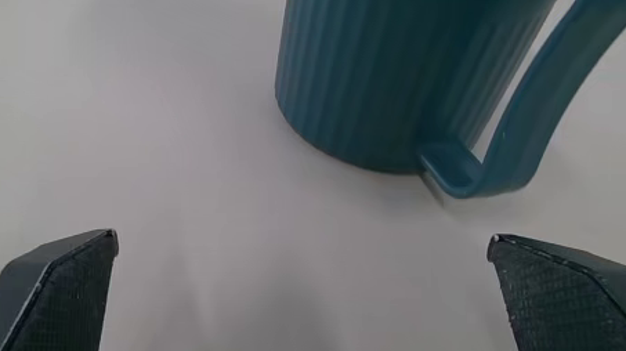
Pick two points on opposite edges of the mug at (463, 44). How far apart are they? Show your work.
True size ≈ 9.7 cm
Opposite edges: (279, 44), (610, 44)
Size in the image = 610 − 279 = 331 px
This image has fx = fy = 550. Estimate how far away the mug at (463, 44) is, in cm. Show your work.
Depth = focal length × true size ÷ size in the image = 550 × 9.7 ÷ 331 = 16.1 cm
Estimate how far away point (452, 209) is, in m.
0.18
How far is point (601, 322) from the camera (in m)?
0.07
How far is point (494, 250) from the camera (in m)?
0.10
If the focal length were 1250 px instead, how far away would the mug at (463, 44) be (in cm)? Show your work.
Depth = focal length × true size ÷ size in the image = 1250 × 9.7 ÷ 331 = 36.6 cm
